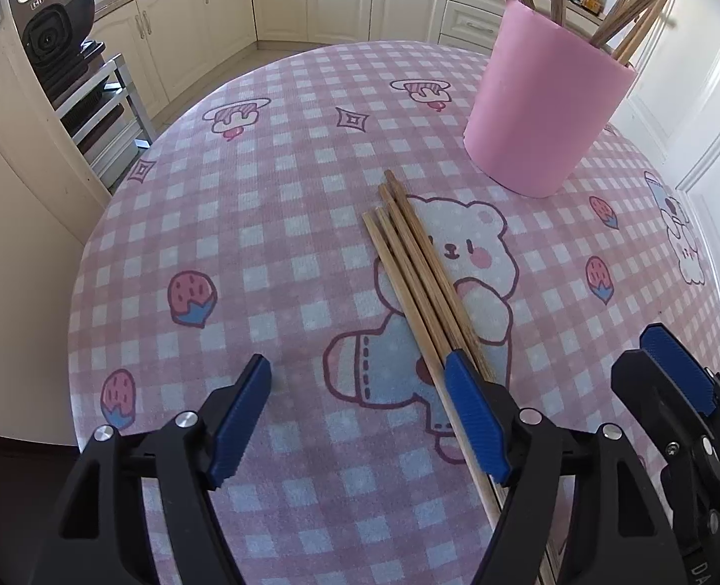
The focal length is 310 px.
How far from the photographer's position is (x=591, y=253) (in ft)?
0.511

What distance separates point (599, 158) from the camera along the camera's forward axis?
0.200 metres

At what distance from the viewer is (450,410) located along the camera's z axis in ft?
0.387

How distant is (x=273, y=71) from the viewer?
0.709 ft

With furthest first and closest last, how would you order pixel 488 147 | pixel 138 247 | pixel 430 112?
pixel 430 112
pixel 488 147
pixel 138 247

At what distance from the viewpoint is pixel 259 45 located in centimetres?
152.1

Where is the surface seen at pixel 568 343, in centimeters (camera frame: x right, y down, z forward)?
(10.8, 2.8, 13.2)

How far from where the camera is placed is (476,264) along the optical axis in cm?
14.7

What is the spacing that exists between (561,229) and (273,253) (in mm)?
170

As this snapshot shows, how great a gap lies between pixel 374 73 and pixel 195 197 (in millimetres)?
184

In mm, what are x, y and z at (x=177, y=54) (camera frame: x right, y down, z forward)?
(-930, -1196, 1005)

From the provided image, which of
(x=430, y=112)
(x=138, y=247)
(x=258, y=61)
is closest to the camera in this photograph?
(x=138, y=247)

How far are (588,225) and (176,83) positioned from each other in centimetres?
180.4

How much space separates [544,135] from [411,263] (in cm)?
10.3

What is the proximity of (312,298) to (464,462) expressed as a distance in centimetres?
9.8

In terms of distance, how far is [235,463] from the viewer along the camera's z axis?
2.96 inches

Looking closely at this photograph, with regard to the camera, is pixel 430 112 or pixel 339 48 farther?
pixel 339 48

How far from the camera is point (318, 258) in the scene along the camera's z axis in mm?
144

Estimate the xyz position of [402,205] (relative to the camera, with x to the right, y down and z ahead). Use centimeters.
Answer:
(2.2, -4.5, 15.6)

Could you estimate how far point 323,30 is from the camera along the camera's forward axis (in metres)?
1.358

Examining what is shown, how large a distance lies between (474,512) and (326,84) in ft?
0.958

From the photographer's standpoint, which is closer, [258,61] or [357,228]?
[357,228]
